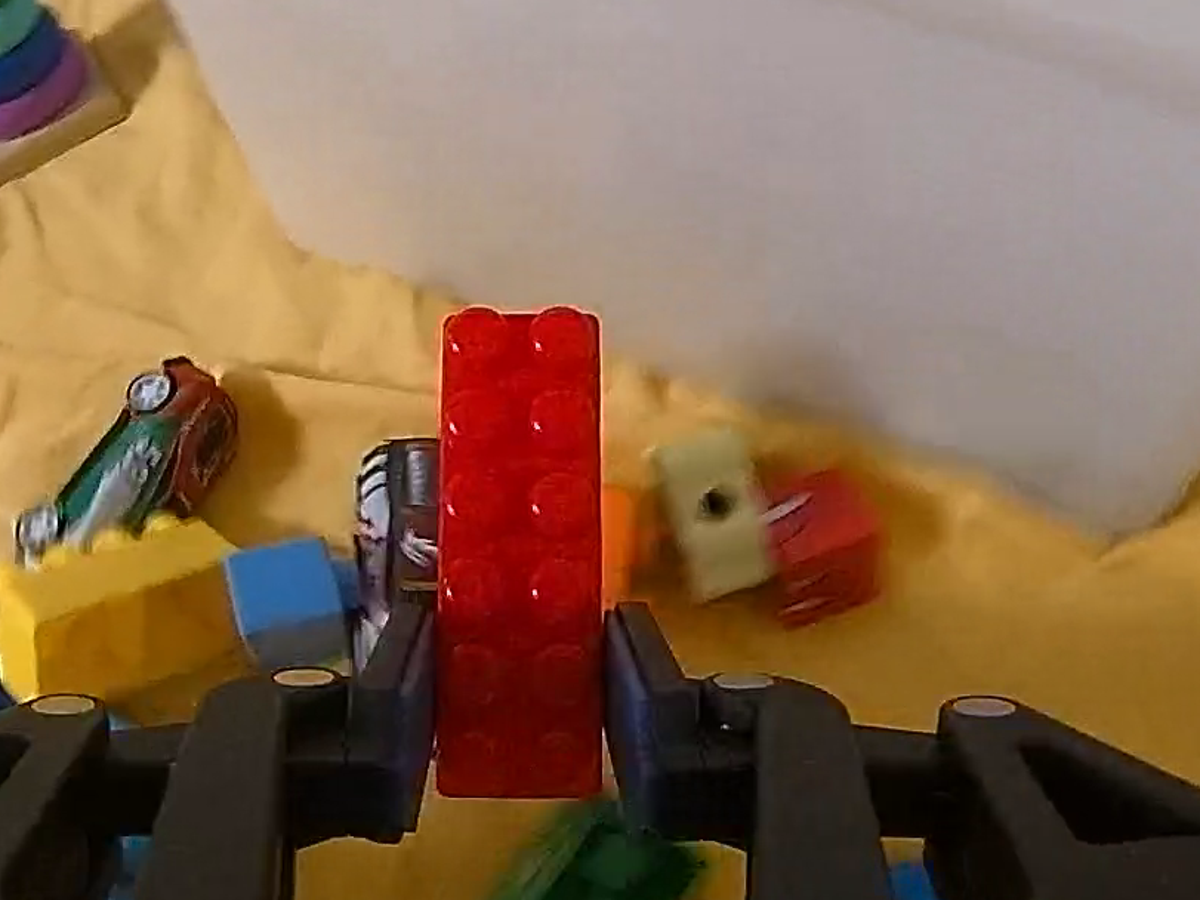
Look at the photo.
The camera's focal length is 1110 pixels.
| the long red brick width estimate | 0.020 m |
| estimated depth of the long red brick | 0.138 m |
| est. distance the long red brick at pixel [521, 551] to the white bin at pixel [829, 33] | 0.080 m |
